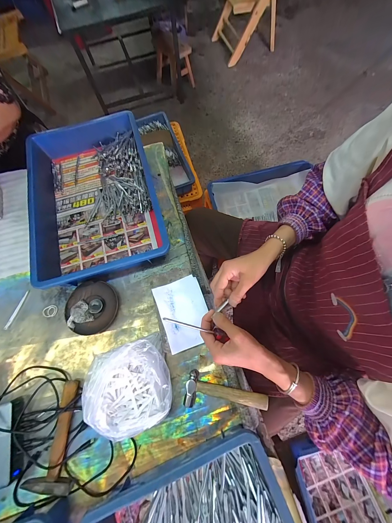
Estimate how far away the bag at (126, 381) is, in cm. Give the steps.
Edge pixels: (127, 343), (126, 438)
True span across the view: about 17.3 cm
Apparent span = sqrt((127 - 126)^2 + (438 - 343)^2) = 95 px
Focal length: about 200 px
Distance from the camera = focal length * true span / apparent span = 200 * 17.3 / 95 = 36.4 cm
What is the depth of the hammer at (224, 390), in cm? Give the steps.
Edge pixels: (184, 395), (268, 398)
True span across the view: about 16.1 cm
Apparent span = sqrt((268 - 184)^2 + (398 - 395)^2) = 84 px
Distance from the camera = focal length * true span / apparent span = 200 * 16.1 / 84 = 38.3 cm
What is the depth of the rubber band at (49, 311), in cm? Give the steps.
Edge pixels: (42, 311), (57, 311)
True span across the view: about 3.6 cm
Apparent span = 57 - 42 = 15 px
Distance from the camera = focal length * true span / apparent span = 200 * 3.6 / 15 = 48.0 cm
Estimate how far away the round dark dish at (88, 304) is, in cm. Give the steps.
Edge pixels: (92, 280), (92, 335)
True span across the view: about 12.4 cm
Apparent span = 335 - 280 = 55 px
Distance from the camera = focal length * true span / apparent span = 200 * 12.4 / 55 = 45.1 cm
